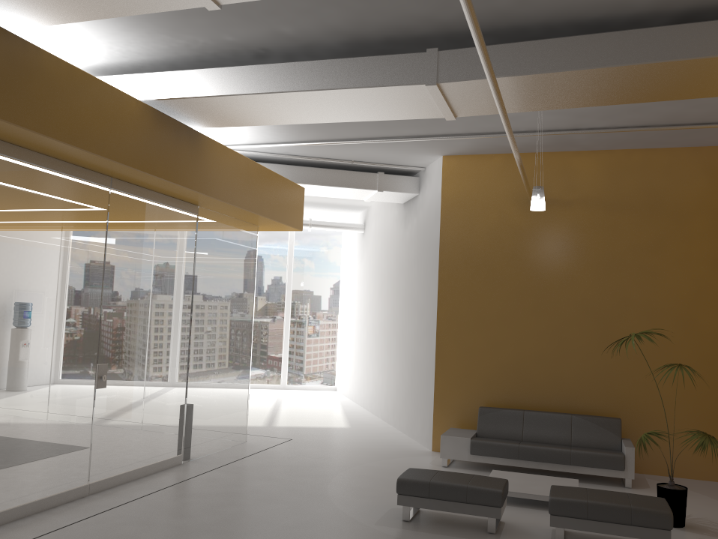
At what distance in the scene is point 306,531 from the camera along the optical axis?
5.91m

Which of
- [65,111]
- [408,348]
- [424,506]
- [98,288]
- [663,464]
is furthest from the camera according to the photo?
[408,348]

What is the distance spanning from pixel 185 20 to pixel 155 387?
4.15 m

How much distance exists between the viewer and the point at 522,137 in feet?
30.0

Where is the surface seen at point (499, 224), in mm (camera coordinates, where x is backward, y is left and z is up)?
(-9947, -2097, 671)

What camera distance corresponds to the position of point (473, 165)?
10145 millimetres

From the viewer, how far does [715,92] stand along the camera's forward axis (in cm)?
597

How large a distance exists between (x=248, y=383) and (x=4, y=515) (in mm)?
4532

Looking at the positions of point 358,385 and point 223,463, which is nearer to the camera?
point 223,463

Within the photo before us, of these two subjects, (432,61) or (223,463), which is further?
(223,463)

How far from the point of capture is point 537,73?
562cm

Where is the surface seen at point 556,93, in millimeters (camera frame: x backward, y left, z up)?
(-6061, -1793, 1599)

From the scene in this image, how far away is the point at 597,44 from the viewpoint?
5.48m

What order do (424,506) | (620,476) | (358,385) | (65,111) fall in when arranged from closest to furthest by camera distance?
1. (65,111)
2. (424,506)
3. (620,476)
4. (358,385)

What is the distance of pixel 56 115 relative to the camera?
18.2 feet

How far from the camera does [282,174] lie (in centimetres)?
1093

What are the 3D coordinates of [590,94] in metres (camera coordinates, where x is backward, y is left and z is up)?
(-6.08, -2.11, 1.59)

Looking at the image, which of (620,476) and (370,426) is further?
(370,426)

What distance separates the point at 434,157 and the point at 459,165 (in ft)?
1.47

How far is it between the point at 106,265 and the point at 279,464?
345cm

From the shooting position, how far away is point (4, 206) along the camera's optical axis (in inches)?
223

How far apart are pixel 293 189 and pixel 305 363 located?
836 cm

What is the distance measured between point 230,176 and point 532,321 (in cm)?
475
